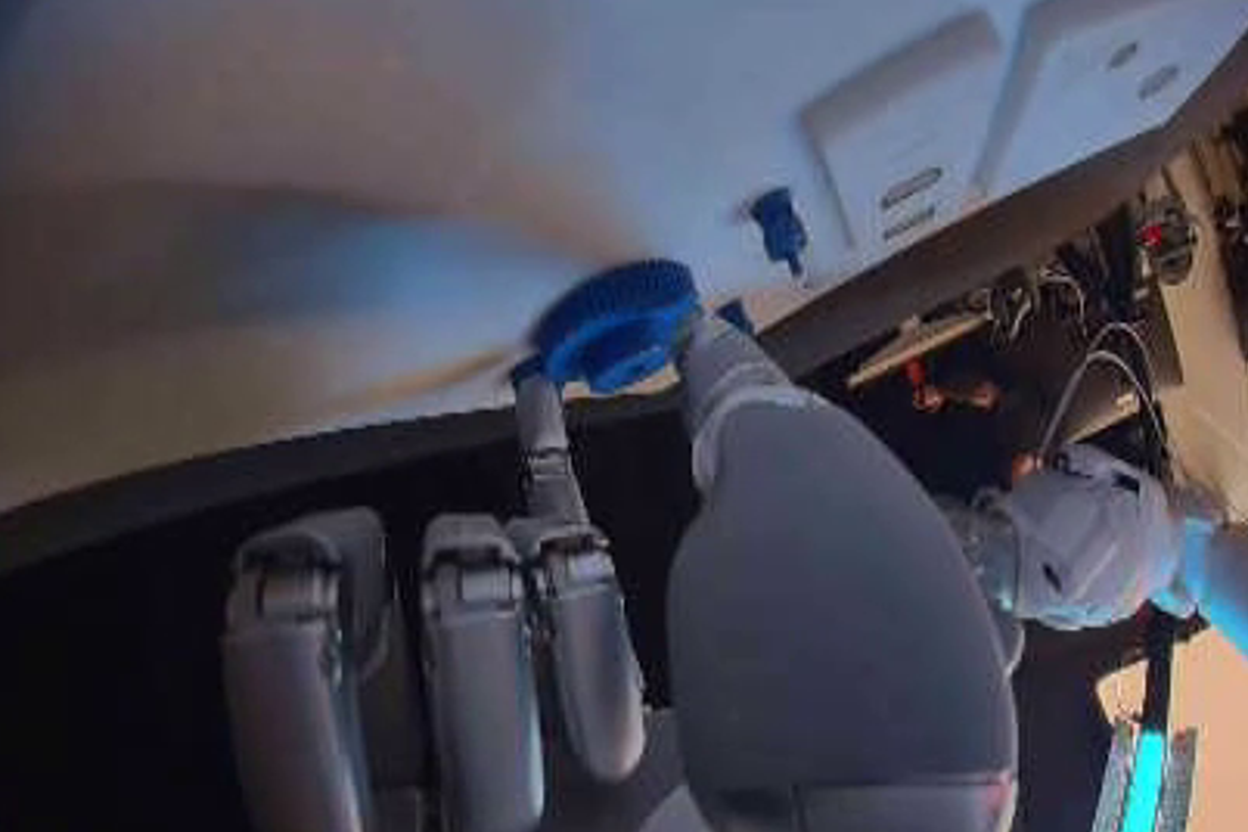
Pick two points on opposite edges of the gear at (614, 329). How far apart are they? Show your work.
Actual size ≈ 5.6 cm
Edge pixels: (541, 366), (693, 290)
Size in pixels = sqrt((693 - 541)^2 + (366 - 290)^2) = 170 px
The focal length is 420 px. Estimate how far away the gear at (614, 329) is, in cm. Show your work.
Distance = focal length * actual size / size in pixels = 420 * 5.6 / 170 = 13.8 cm
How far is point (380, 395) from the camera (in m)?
0.13
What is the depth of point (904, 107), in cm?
7.4
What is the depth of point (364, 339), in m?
0.09
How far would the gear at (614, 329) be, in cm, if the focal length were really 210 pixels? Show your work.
Distance = focal length * actual size / size in pixels = 210 * 5.6 / 170 = 6.9 cm
